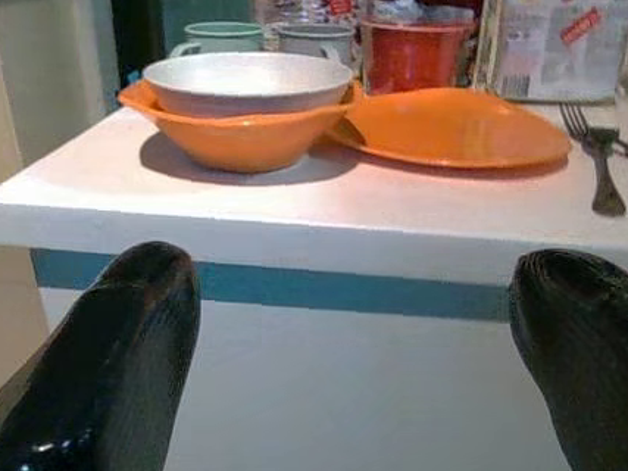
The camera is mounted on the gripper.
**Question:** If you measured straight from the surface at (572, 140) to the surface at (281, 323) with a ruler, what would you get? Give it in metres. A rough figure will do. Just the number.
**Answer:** 0.32

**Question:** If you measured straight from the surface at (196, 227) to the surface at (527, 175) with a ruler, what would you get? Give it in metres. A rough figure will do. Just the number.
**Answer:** 0.25

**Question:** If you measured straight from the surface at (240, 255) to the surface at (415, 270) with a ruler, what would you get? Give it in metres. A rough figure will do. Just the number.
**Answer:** 0.11

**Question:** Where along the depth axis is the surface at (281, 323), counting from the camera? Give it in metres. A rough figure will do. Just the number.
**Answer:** 0.42

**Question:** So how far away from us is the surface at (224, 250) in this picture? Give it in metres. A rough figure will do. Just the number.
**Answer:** 0.38

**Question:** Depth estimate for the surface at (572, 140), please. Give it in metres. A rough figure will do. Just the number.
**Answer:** 0.53

